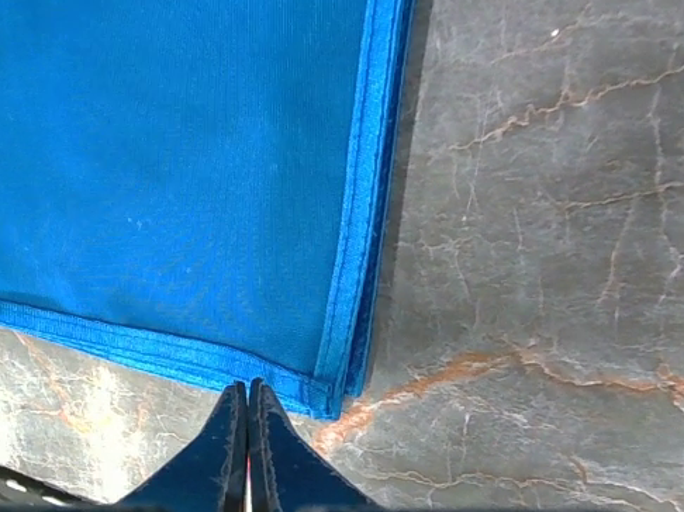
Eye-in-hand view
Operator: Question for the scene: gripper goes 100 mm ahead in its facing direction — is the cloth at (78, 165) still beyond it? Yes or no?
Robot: No.
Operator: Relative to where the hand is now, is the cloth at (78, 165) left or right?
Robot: left
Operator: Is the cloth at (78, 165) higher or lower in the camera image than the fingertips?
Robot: Higher.
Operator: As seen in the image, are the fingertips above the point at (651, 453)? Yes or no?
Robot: Yes.
